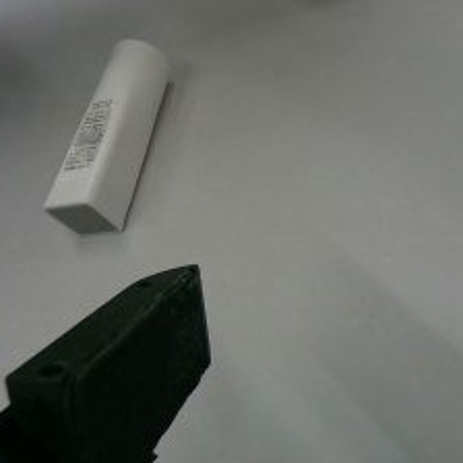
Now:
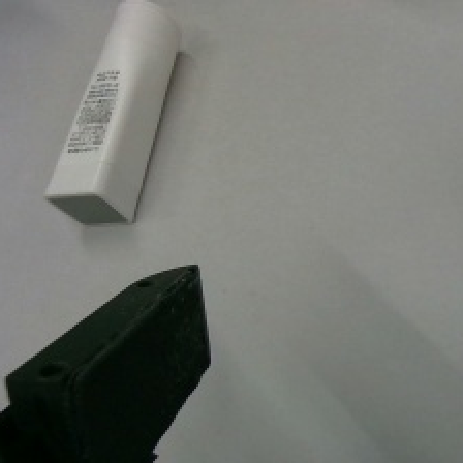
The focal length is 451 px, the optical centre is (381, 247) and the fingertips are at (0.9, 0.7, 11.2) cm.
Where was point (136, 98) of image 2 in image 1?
[126, 122]
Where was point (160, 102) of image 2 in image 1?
[150, 125]
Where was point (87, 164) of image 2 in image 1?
[81, 179]
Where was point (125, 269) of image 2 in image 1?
[116, 273]
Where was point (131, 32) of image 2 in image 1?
[123, 66]
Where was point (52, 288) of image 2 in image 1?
[50, 290]
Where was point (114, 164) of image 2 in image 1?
[104, 178]
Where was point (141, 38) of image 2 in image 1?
[132, 71]
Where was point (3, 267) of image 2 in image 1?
[8, 275]
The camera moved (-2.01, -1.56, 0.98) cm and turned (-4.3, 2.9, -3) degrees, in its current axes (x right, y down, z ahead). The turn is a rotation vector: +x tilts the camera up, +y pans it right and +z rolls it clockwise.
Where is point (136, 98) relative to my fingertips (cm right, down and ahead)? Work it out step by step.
Match in image 1: (126, 122)
Lens distortion: small
Without the rotation = (126, 122) rotated by (4.3, -2.9, 3) degrees = (96, 65)
Disparity in x = 96 - 136 = -40 px
Pixels from centre = 96 - 381 = -285 px
Depth = (focal length * move right - pixels from centre * move ahead) / disparity = (451 * (-2.01) - (-285) * 0.98) / (-40) = (-906.51 - (-279.3)) / (-40) = -627.21 / (-40) = 15.7 cm
Right of the camera = (x - centre x) * depth / focal length = (136 - 381) * 15.7 / 451 = -8.5 cm
Down from the camera = (y - centre y) * depth / focal length = (98 - 247) * 15.7 / 451 = -5.2 cm
Offset = (right, down, depth) - fingertips = (-8.5, -5.2, 15.7) - (0.9, 0.7, 11.2) = (-9.4, -5.9, 4.5) cm
Is that point where the fingertips would close? no
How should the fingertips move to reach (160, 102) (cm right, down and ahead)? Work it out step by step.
Match in image 1: (150, 125)
Lens distortion: small
Without the rotation = (150, 125) rotated by (4.3, -2.9, 3) degrees = (122, 71)
Disparity in x = 122 - 160 = -38 px
Pixels from centre = 122 - 381 = -259 px
Depth = (focal length * move right - pixels from centre * move ahead) / disparity = (451 * (-2.01) - (-259) * 0.98) / (-38) = (-906.51 - (-253.82)) / (-38) = -652.69 / (-38) = 17.2 cm
Right of the camera = (x - centre x) * depth / focal length = (160 - 381) * 17.2 / 451 = -8.4 cm
Down from the camera = (y - centre y) * depth / focal length = (102 - 247) * 17.2 / 451 = -5.5 cm
Offset = (right, down, depth) - fingertips = (-8.4, -5.5, 17.2) - (0.9, 0.7, 11.2) = (-9.3, -6.2, 6.0) cm
Is that point where the fingertips would close? no
